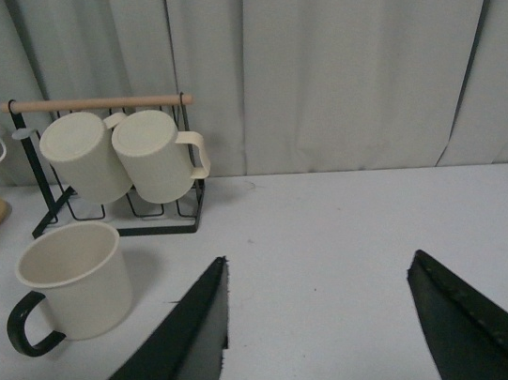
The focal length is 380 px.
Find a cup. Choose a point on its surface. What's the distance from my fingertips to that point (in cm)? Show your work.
Where the fingertips would meet: at (301, 261), depth ~ 10.0 cm
Cup: at (74, 280), depth ~ 32.6 cm
Ahead = object depth - fingertip depth = 32.6 - 10.0 = 22.6 cm
Right of the fingertips ~ -18.1 cm
Down from the fingertips ~ 6.8 cm
Straight-line distance = sqrt(ahead**2 + right**2 + down**2) = sqrt(22.6**2 + (-18.1)**2 + 6.8**2) = 29.7 cm
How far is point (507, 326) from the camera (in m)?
0.070
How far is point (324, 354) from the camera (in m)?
0.356
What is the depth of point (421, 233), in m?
0.504
